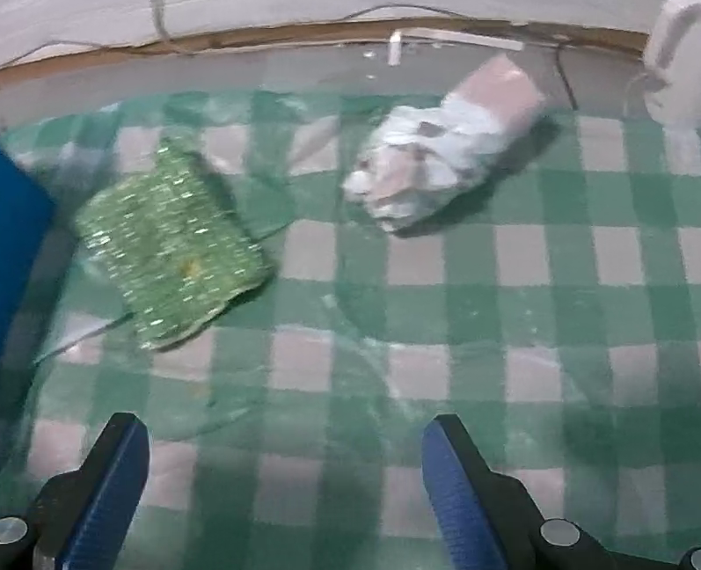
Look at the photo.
Q1. How far back from the lens is the spot at pixel (32, 206)?
1) 133 mm
2) 284 mm
3) 194 mm
4) 416 mm
A1. 2

Q2. Which of the spot at pixel (657, 95) and the spot at pixel (624, 510) is at the front, depth-wise?
1) the spot at pixel (657, 95)
2) the spot at pixel (624, 510)
A2. 2

Q3. Estimate the camera's range to the spot at pixel (177, 314).
1) 125 mm
2) 269 mm
A3. 2

Q4. Estimate, in the real 3D scene, the distance from the spot at pixel (177, 314) to the spot at pixel (624, 510).
1) 249 mm
2) 115 mm
3) 53 mm
A4. 1

Q5. the camera and the spot at pixel (376, 205) more than 100 mm apart?
1) No
2) Yes
A5. 2

Q6. In this image, is the spot at pixel (161, 312) over 380 mm away from the camera?
1) Yes
2) No
A6. 2

Q7. How far is the spot at pixel (228, 286) from where the picture was taken?
1) 276 mm
2) 166 mm
3) 459 mm
A7. 1

Q8. Taking depth into account, what's the distance between the spot at pixel (228, 286) and the spot at pixel (32, 206)?
1) 199 mm
2) 135 mm
A8. 2

